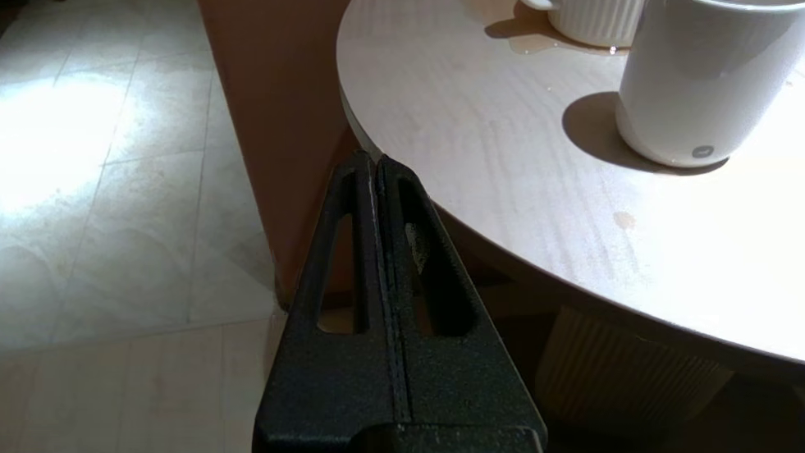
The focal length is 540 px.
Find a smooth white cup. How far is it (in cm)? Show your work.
Location: (728, 37)
Edges: (644, 7), (782, 86)
Size in pixels = √((782 - 644)² + (86 - 7)²) = 159 px
True size ≈ 8.0 cm
Distance from the camera = focal length × true size / size in pixels = 540 × 8.0 / 159 = 27.2 cm
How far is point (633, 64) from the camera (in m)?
0.31
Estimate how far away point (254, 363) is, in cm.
111.2
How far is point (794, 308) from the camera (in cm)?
24.3
